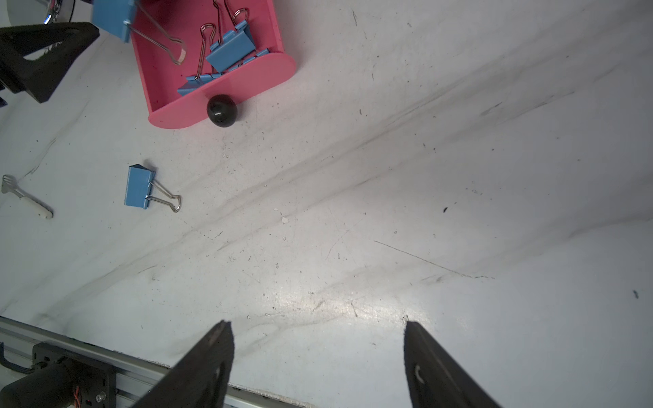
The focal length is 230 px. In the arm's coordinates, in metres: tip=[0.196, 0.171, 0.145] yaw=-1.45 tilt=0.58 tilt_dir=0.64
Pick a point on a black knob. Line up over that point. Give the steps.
Black knob: at (221, 106)
Where the gripper would land: (363, 266)
Offset right in the picture ≈ -0.138 m
Offset up in the picture ≈ 0.148 m
Picture right, in the arm's axes = (cos(yaw), sin(yaw)) = (cos(-1.45), sin(-1.45)) = (0.121, -0.993)
Picture up, in the arm's axes = (-sin(yaw), cos(yaw)) = (0.993, 0.121)
Move = offset right × picture right + offset up × picture up = -0.138 × (0.121, -0.993) + 0.148 × (0.993, 0.121) = (0.130, 0.155) m
Target = tip + move = (0.196, 0.171) + (0.130, 0.155) = (0.326, 0.326) m
Length of the move = √(0.130² + 0.155²) = 0.202 m
Lined up to begin with (within 0.02 m)? 0.202 ≥ 0.02, so no
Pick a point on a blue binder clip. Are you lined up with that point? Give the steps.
Blue binder clip: at (141, 182)
Where the gripper would land: (363, 266)
Offset right in the picture ≈ -0.281 m
Offset up in the picture ≈ 0.082 m
Picture right, in the arm's axes = (cos(yaw), sin(yaw)) = (cos(-1.45), sin(-1.45)) = (0.121, -0.993)
Picture up, in the arm's axes = (-sin(yaw), cos(yaw)) = (0.993, 0.121)
Move = offset right × picture right + offset up × picture up = -0.281 × (0.121, -0.993) + 0.082 × (0.993, 0.121) = (0.047, 0.289) m
Target = tip + move = (0.196, 0.171) + (0.047, 0.289) = (0.243, 0.460) m
Length of the move = √(0.047² + 0.289²) = 0.293 m
Lined up (within 0.02 m)? 0.293 ≥ 0.02, so no
